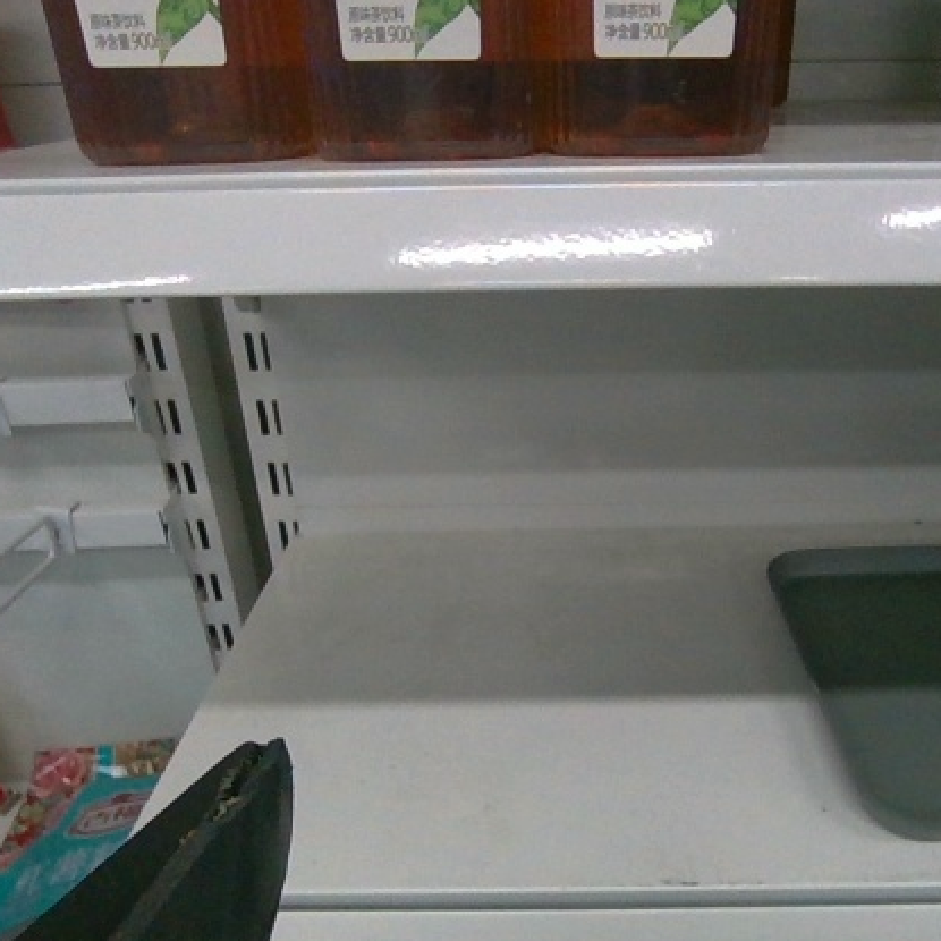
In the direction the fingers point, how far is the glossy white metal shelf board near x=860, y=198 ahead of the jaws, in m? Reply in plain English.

The gripper's remaining advance to be level with the glossy white metal shelf board near x=860, y=198 is 0.166 m.

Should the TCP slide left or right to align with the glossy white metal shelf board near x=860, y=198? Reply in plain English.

In this image, the glossy white metal shelf board near x=860, y=198 sits on the gripper's right.

